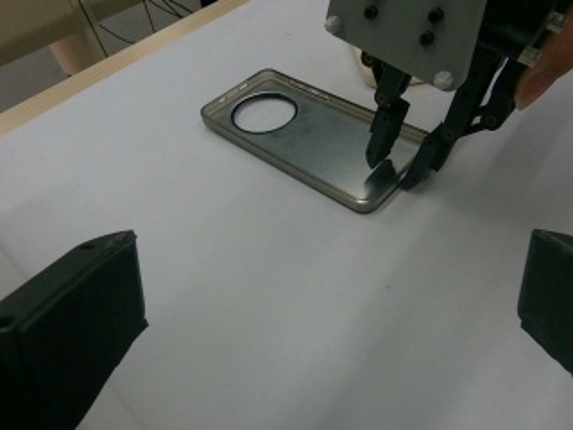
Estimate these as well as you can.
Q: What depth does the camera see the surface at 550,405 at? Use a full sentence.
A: From the viewpoint of this photo, the surface at 550,405 is 14.9 cm away.
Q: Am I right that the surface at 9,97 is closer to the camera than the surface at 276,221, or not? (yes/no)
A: no
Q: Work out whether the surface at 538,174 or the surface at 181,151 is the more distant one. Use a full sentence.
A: When the surface at 538,174 and the surface at 181,151 are compared by camera distance, the farther is the surface at 181,151.
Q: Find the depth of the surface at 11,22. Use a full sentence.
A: Measured from the camera, the surface at 11,22 is 136.3 cm away.
